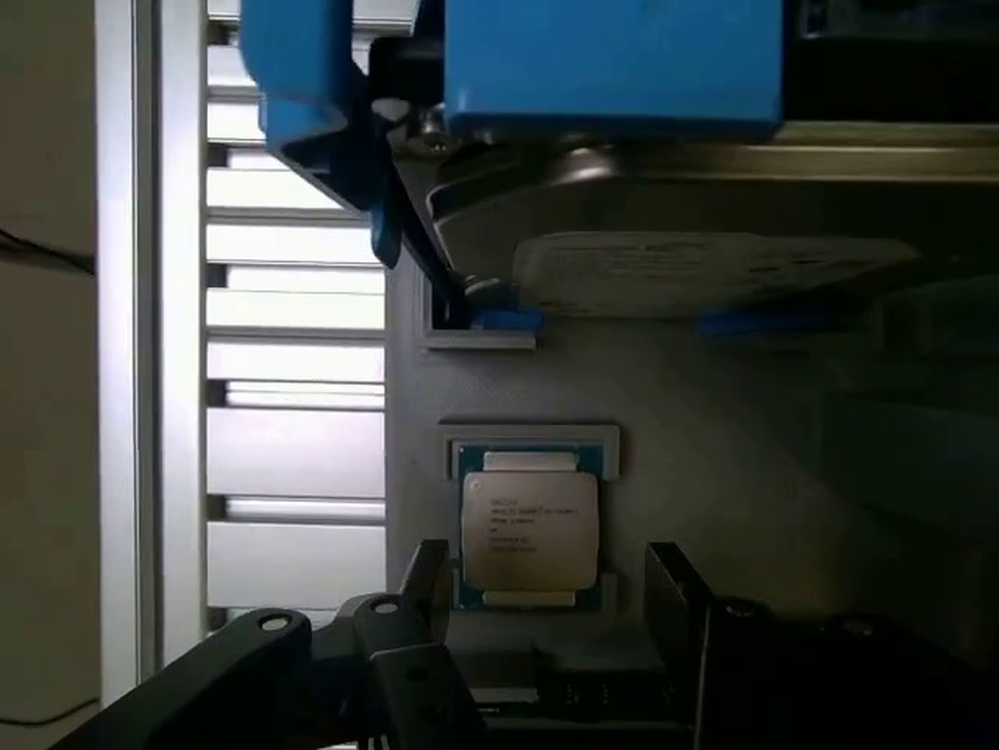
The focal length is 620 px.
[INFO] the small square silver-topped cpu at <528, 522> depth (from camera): 7.4 inches
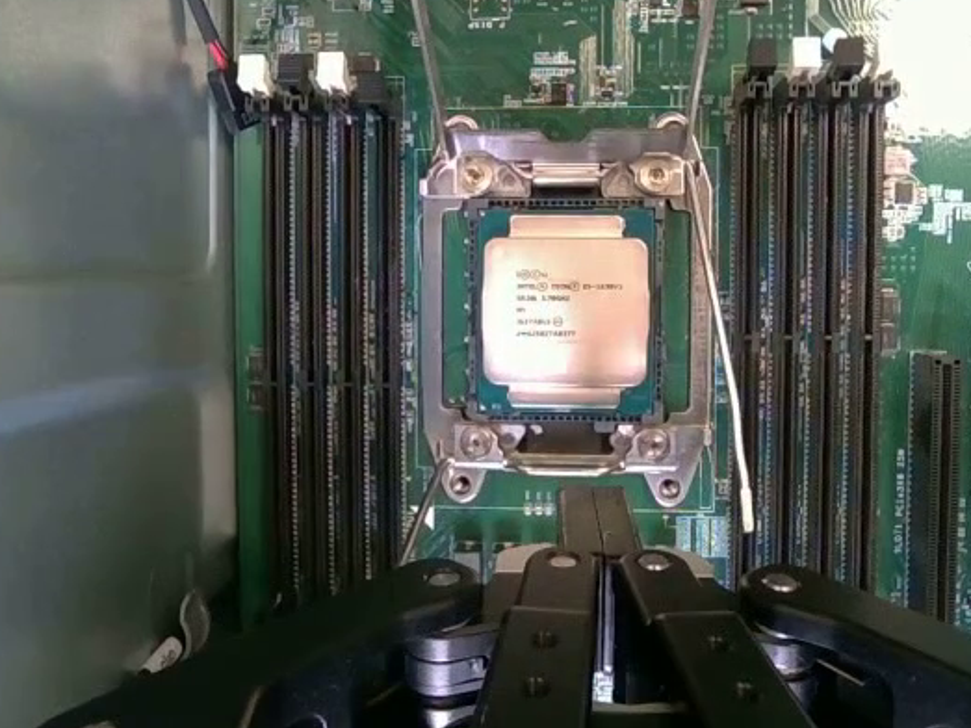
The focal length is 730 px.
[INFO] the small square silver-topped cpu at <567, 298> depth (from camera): 7.4 inches
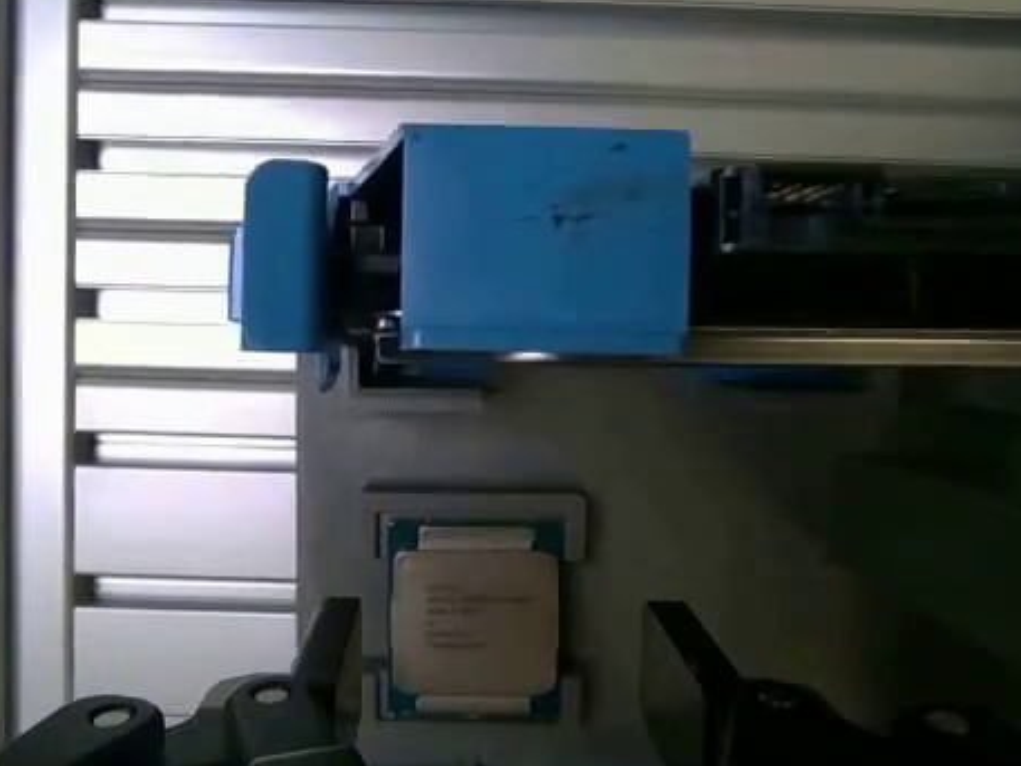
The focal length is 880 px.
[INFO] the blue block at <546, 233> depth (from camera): 3.0 inches
